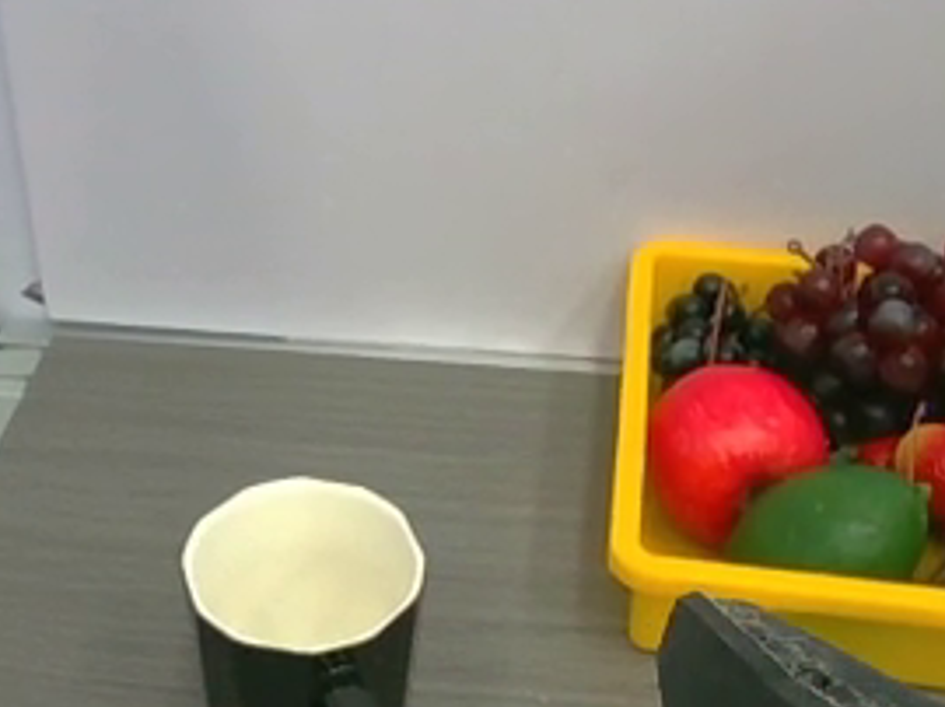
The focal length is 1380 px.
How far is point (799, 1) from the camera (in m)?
0.625
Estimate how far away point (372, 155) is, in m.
0.705
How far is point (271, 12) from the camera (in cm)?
66.5
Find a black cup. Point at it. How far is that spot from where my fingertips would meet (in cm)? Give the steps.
Where the fingertips would meet: at (284, 634), depth ≈ 14.9 cm
Black cup: at (306, 565), depth ≈ 51.0 cm
Ahead = object depth − fingertip depth = 51.0 − 14.9 = 36.1 cm
Right of the fingertips ≈ 0.0 cm
Down from the fingertips ≈ 1.9 cm
Distance = √(ahead² + right² + down²) = √(36.1² + 0.0² + 1.9²) = 36.1 cm
